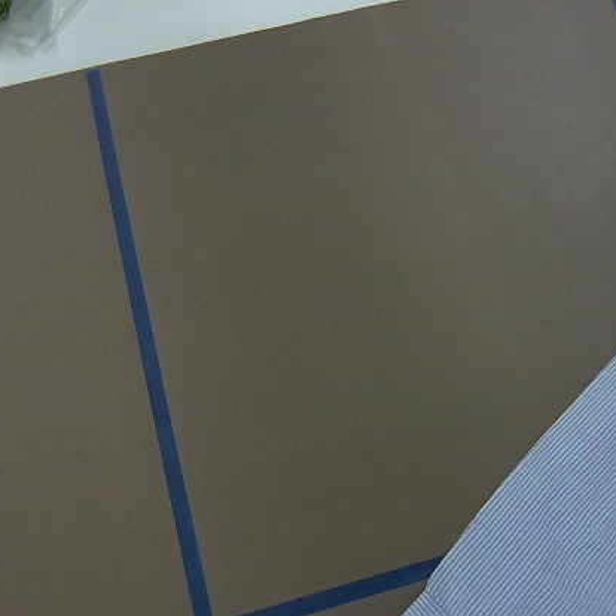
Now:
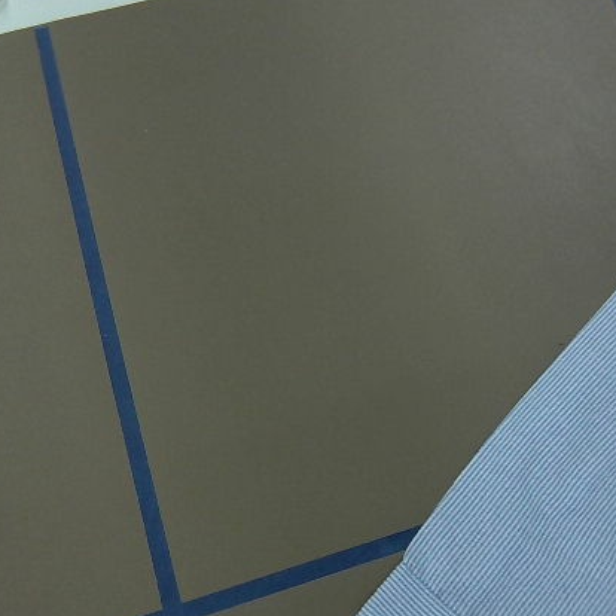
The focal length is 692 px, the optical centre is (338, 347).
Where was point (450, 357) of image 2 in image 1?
[474, 394]
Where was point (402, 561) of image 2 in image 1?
[425, 590]
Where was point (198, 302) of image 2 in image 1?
[235, 335]
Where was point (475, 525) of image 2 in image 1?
[496, 558]
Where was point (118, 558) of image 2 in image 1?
[155, 578]
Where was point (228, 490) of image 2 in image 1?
[260, 516]
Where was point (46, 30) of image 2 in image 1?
[97, 72]
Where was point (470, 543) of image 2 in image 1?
[491, 575]
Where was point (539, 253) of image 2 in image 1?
[562, 295]
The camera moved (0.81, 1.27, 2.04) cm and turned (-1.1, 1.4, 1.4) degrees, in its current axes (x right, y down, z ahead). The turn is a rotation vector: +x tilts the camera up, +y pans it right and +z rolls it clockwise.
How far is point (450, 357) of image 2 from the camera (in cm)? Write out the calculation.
Match in image 1: (474, 394)
Lens distortion: small
With the camera's turn undone = (474, 394) rotated by (1.1, -1.4, -1.4) degrees = (457, 377)
Shift in y = 377 - 357 = 20 px
Pixels from centre = 377 - 347 = 30 px
Depth = (focal length × move down - pixels from centre × move ahead) / shift = (692 × 1.27 - 30 × 2.04) / 20 = (878.84 - 61.2) / 20 = 817.64 / 20 = 40.9 cm
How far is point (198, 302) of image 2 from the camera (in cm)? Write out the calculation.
Match in image 1: (235, 335)
Lens distortion: small
With the camera's turn undone = (235, 335) rotated by (1.1, -1.4, -1.4) degrees = (217, 324)
Shift in y = 324 - 302 = 22 px
Pixels from centre = 324 - 347 = -23 px
Depth = (focal length × move down - pixels from centre × move ahead) / shift = (692 × 1.27 - (-23) × 2.04) / 22 = (878.84 - (-46.92)) / 22 = 925.76 / 22 = 42.1 cm
